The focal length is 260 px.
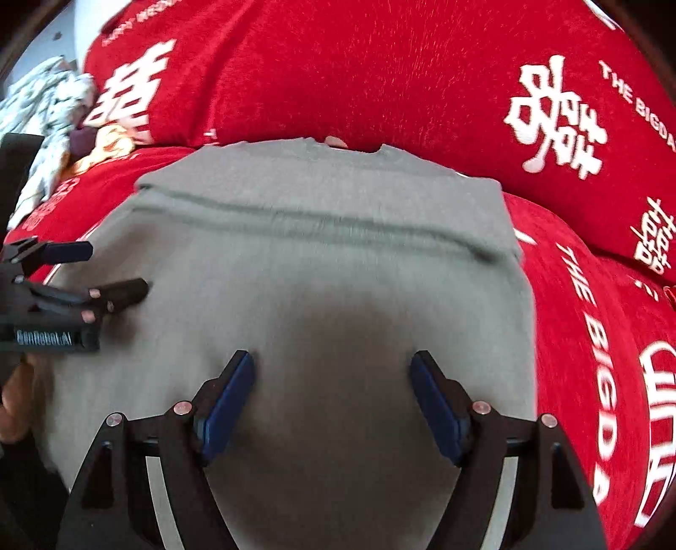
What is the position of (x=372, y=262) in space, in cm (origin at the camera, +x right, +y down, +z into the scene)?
(2.6, -1.7, 16.1)

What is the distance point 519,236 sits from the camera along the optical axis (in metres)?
0.216

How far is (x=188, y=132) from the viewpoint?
40.3 cm

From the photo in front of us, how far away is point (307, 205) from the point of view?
19.0 cm

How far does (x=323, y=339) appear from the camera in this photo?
4.99 inches

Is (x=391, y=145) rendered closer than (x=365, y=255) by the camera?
No

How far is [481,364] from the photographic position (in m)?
0.116

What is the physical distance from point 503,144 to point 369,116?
0.626 feet

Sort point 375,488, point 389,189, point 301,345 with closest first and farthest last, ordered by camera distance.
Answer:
point 375,488
point 301,345
point 389,189

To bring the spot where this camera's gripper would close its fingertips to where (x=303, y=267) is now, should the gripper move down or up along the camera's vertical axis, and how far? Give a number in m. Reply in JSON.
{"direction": "up", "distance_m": 0.050}

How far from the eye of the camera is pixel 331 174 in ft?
0.772

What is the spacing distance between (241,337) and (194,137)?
50.1 centimetres

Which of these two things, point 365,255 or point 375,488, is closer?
point 375,488

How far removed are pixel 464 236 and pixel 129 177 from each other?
0.533m

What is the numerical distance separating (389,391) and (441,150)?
32.8 cm

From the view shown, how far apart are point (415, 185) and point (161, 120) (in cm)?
52.8

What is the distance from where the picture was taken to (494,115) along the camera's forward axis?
233mm

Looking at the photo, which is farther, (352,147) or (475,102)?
(352,147)

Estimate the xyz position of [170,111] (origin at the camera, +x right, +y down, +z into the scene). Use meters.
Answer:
(-0.322, -0.357, 0.358)

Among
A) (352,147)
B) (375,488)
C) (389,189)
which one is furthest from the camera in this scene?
(352,147)

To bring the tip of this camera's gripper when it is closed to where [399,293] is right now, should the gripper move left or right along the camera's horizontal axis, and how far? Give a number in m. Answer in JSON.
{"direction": "right", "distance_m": 0.038}

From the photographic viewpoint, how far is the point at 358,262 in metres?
0.160

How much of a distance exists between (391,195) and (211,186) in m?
0.171

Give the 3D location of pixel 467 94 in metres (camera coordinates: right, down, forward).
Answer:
(0.176, -0.251, 0.231)

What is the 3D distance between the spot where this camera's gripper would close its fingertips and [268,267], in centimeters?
7.0

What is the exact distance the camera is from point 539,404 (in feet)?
0.338

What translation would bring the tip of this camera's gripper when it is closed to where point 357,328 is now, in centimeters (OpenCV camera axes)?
(1.2, -1.7, 0.1)
